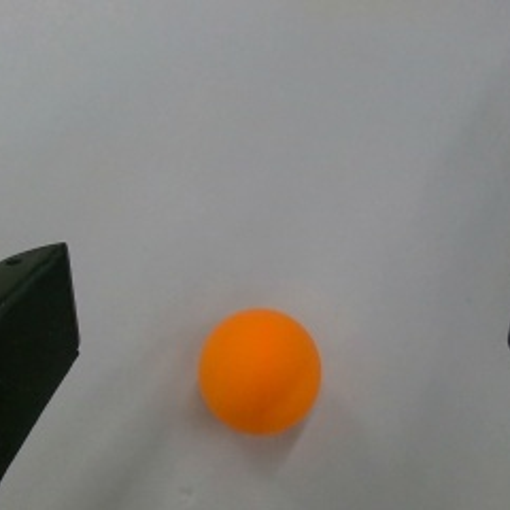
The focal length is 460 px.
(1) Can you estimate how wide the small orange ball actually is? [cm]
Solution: 3.8
